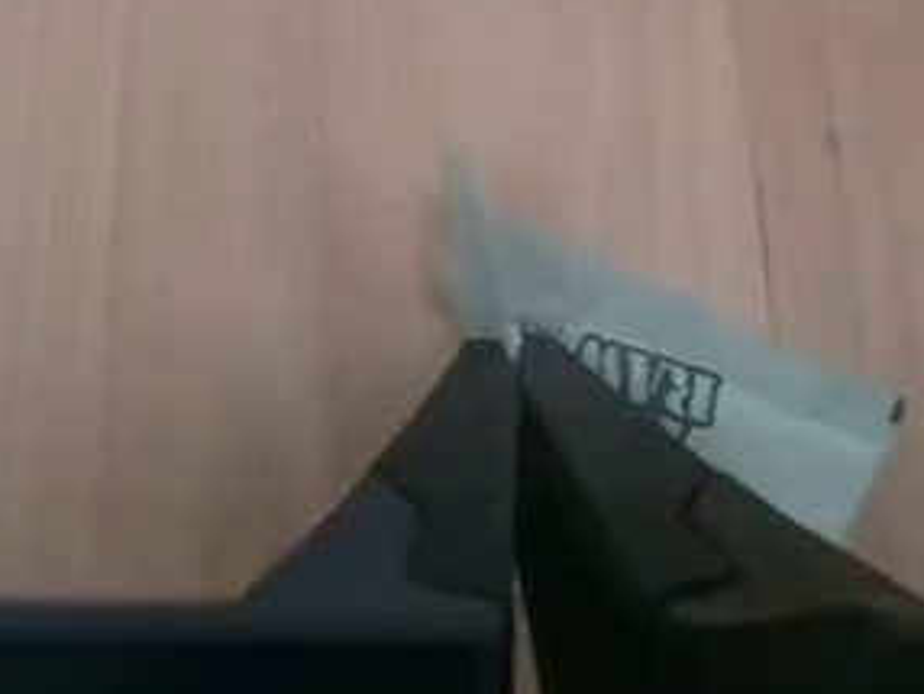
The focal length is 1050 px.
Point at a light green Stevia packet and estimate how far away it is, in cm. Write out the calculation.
Position in the image: (783, 424)
Edges: (446, 238), (873, 473)
Size in pixels = √((873 - 446)² + (473 - 238)²) = 487 px
Real size ≈ 4.9 cm
Distance = focal length · real size / size in pixels = 1050 · 4.9 / 487 = 10.6 cm
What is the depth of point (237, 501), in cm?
10.5
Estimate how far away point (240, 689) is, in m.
0.034
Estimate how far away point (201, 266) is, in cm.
10.9
